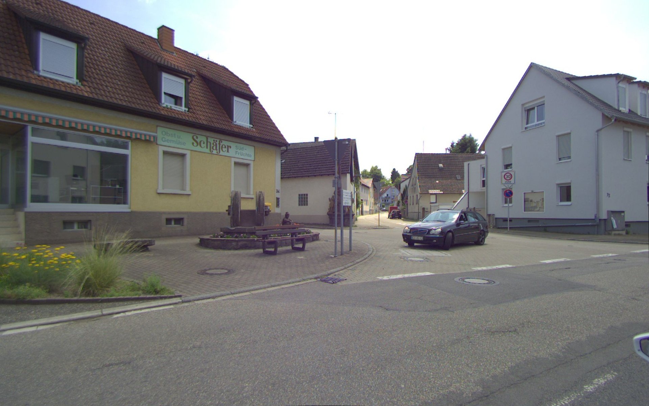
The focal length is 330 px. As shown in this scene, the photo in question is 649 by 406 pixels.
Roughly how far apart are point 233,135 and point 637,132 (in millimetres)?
24852

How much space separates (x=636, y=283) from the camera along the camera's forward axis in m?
6.59

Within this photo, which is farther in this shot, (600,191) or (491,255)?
(600,191)

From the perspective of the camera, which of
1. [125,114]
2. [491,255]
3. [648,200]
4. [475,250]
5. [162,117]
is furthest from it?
[648,200]

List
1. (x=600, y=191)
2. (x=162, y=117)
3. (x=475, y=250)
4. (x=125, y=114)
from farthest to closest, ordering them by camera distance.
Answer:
(x=600, y=191), (x=162, y=117), (x=125, y=114), (x=475, y=250)

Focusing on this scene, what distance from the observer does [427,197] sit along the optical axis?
45.8 metres

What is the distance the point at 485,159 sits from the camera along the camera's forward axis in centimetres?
2721

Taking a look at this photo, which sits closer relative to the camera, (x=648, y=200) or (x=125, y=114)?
(x=125, y=114)

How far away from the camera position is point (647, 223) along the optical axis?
71.3ft

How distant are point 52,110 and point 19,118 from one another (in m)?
0.88

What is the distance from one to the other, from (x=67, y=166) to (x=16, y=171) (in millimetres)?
1659

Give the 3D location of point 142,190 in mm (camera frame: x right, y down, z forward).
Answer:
(-7162, -562, 12946)

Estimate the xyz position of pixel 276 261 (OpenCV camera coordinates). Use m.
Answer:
(-1.24, 1.31, 8.16)

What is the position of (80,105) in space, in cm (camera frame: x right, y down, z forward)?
(-841, -326, 1135)

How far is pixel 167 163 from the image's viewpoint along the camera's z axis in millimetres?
13879

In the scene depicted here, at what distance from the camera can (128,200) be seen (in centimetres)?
1254

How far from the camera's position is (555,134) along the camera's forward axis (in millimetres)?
21763

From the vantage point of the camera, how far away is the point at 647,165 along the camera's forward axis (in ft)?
70.9

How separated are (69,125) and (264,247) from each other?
7844 mm

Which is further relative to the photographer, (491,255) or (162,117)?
(162,117)

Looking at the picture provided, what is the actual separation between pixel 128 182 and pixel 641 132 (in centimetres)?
2917

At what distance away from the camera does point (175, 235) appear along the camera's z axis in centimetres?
1324

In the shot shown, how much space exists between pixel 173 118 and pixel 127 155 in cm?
232
